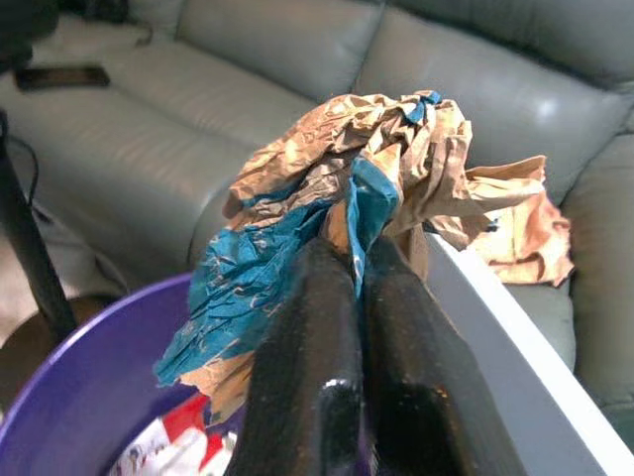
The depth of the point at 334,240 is 9.7 centimetres.
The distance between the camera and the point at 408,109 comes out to 11.1 centimetres.
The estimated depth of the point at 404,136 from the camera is 10.6 centimetres.
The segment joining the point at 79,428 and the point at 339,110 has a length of 30.8 centimetres.
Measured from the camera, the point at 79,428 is 29.5 centimetres away.
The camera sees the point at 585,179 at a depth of 79.2 centimetres.
